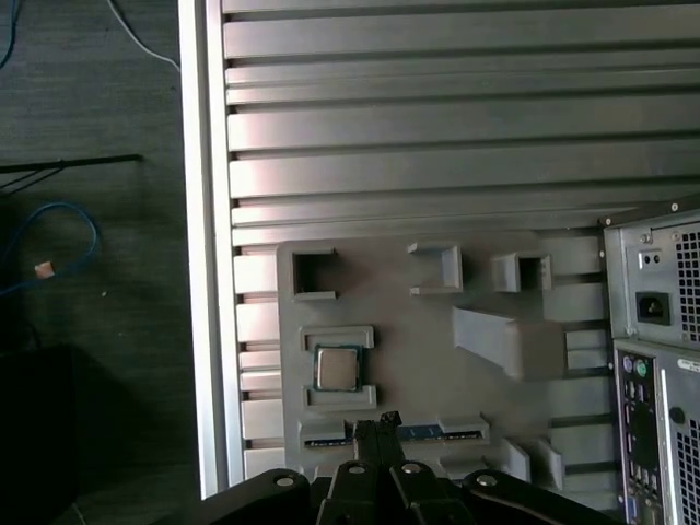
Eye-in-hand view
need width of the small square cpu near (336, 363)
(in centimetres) 4cm
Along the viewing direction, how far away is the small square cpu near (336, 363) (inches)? 13in
